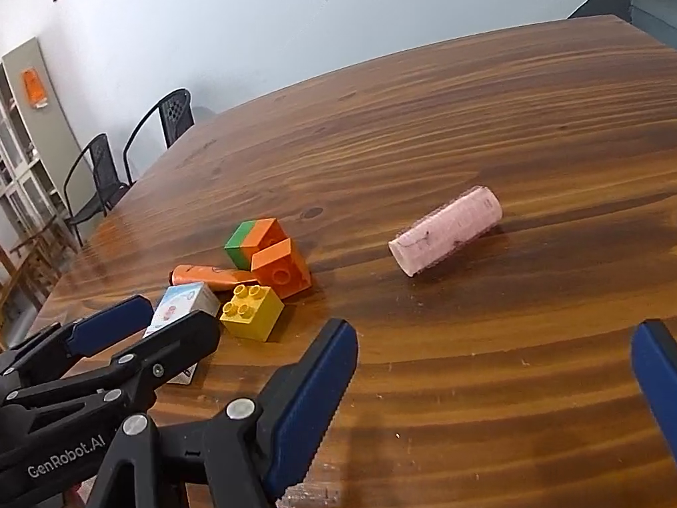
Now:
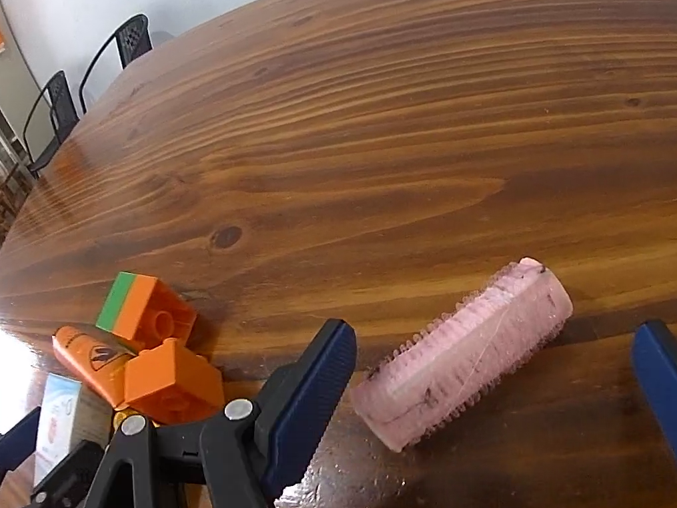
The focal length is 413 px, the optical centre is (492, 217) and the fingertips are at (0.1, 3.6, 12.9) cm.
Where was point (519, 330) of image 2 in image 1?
[472, 214]
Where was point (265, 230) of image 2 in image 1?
[337, 207]
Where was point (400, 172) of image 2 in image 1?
[419, 173]
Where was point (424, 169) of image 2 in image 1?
[433, 171]
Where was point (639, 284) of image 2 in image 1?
[547, 207]
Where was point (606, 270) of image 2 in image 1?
[528, 203]
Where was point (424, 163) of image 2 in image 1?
[433, 168]
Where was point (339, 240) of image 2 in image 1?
[383, 206]
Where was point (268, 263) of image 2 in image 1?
[340, 220]
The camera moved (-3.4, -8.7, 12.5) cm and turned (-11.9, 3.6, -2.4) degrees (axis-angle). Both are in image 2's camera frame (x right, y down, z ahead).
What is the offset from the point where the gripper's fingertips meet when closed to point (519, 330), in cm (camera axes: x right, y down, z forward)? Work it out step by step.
In image 1: (472, 214)
Lens distortion: small
With the camera's turn undone = (472, 214) rotated by (11.9, -3.6, 2.4) degrees = (447, 125)
Shift in y = 125 - 330 = -205 px
Pixels from centre = 125 - 217 = -92 px
Depth = (focal length · move down - pixels from centre · move ahead) / shift = (413 · (-8.7) - (-92) · 12.5) / (-205) = (-3593.1 - (-1150)) / (-205) = -2443.1 / (-205) = 11.9 cm
Right of the camera = (x - centre x) · depth / focal length = (519 - 492) · 11.9 / 413 = 0.8 cm
Down from the camera = (y - centre y) · depth / focal length = (330 - 217) · 11.9 / 413 = 3.3 cm
Offset = (right, down, depth) - fingertips = (0.8, 3.3, 11.9) - (0.1, 3.6, 12.9) = (0.7, -0.3, -1.0) cm
If I closed now, would that point be between the fingertips? yes
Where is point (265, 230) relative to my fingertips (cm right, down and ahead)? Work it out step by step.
In image 1: (337, 207)
Lens distortion: large, but it has little effect on this depth
With the camera's turn undone = (337, 207) rotated by (11.9, -3.6, 2.4) degrees = (304, 110)
Shift in y = 110 - 230 = -120 px
Pixels from centre = 110 - 217 = -107 px
Depth = (focal length · move down - pixels from centre · move ahead) / shift = (413 · (-8.7) - (-107) · 12.5) / (-120) = (-3593.1 - (-1337.5)) / (-120) = -2255.6 / (-120) = 18.8 cm
Right of the camera ≈ -11.6 cm
Down from the camera ≈ 0.7 cm
Offset = (right, down, depth) - fingertips = (-11.6, 0.7, 18.8) - (0.1, 3.6, 12.9) = (-11.7, -2.9, 5.9) cm
If I closed now, would that point be between the fingertips? no
